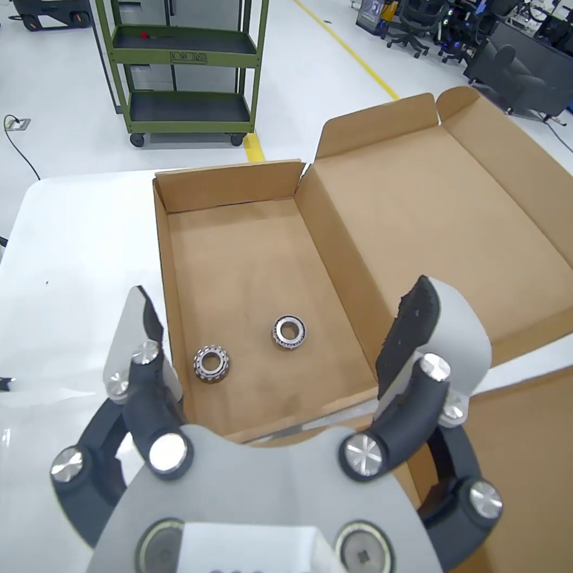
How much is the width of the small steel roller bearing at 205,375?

0.037 m

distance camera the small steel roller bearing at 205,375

0.261 m

